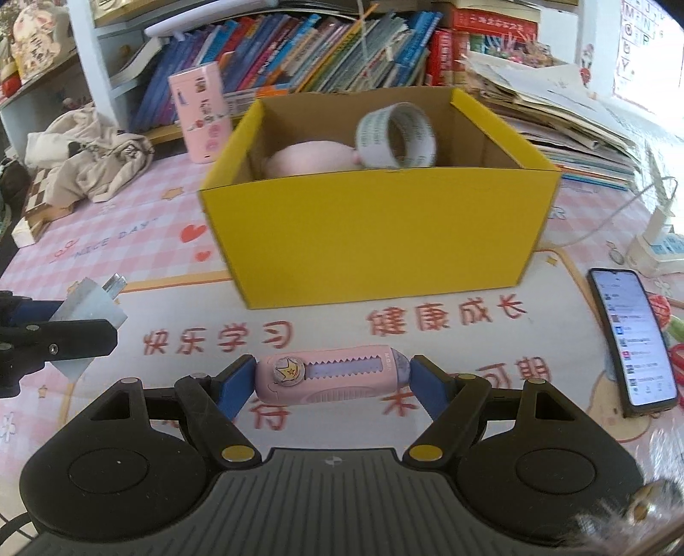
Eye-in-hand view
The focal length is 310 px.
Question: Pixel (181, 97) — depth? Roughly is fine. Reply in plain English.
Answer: Approximately 390 mm.

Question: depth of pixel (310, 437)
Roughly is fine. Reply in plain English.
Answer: 193 mm.

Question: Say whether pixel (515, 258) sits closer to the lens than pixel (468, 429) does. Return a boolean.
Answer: false

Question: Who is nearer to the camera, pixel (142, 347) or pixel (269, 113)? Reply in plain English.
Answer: The closer one is pixel (142, 347).

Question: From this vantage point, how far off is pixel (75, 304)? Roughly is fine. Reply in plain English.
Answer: Depth: 129 mm.

